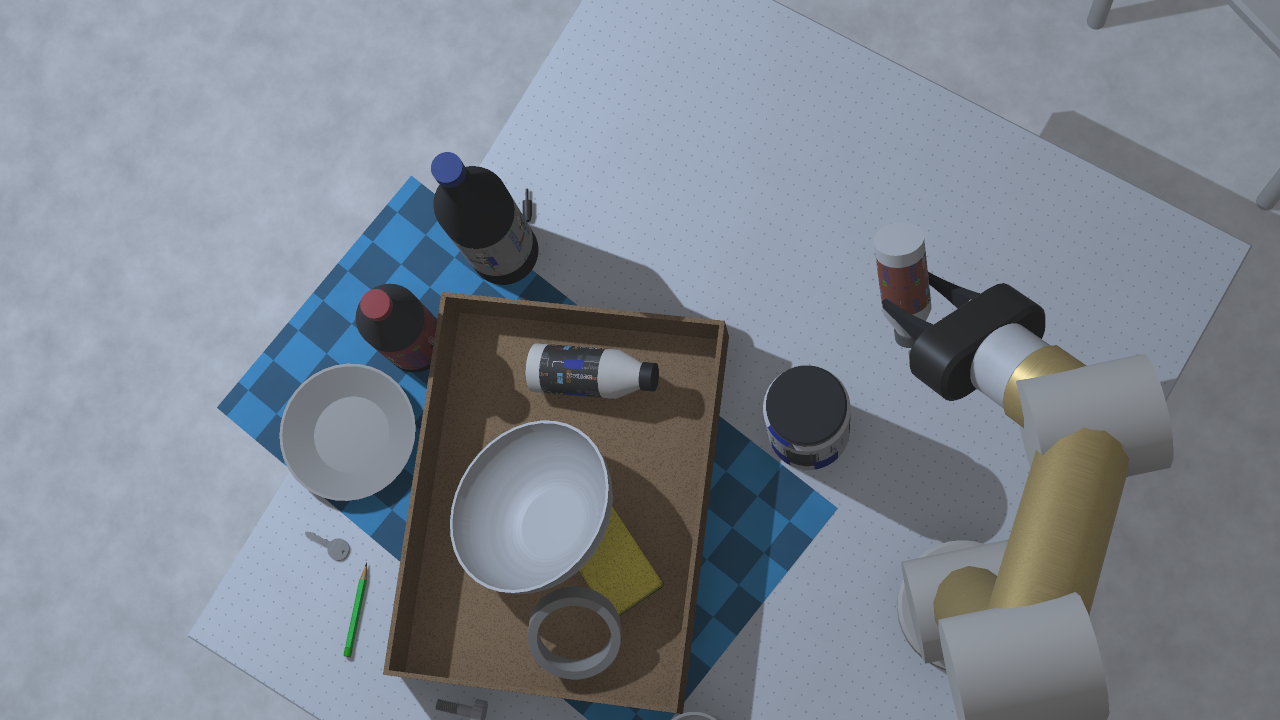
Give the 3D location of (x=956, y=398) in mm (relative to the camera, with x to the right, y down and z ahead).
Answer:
(285, 35, 1637)

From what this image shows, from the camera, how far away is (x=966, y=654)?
1.383 metres

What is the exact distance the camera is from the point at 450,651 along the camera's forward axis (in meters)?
1.905

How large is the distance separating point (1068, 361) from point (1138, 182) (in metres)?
1.281

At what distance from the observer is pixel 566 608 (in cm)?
190.1

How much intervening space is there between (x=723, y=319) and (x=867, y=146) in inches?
9.69

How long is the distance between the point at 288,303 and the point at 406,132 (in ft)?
1.086

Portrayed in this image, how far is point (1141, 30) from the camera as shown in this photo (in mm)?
2808

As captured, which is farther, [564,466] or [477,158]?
[477,158]

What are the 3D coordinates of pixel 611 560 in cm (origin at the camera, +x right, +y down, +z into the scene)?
(-2.9, 20.7, 188.0)

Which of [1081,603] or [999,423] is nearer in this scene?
[1081,603]

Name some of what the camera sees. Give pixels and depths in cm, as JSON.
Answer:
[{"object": "pencil", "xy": [356, 613], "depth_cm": 191.9}, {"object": "plate", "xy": [347, 432], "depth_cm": 196.4}]

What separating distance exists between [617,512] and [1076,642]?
0.651 meters

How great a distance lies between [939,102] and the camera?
77.68 inches

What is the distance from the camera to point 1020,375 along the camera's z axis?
1.574m

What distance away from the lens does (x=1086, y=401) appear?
1.517 metres

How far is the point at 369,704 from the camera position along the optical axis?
1.906 meters

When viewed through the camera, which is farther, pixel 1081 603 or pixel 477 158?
pixel 477 158
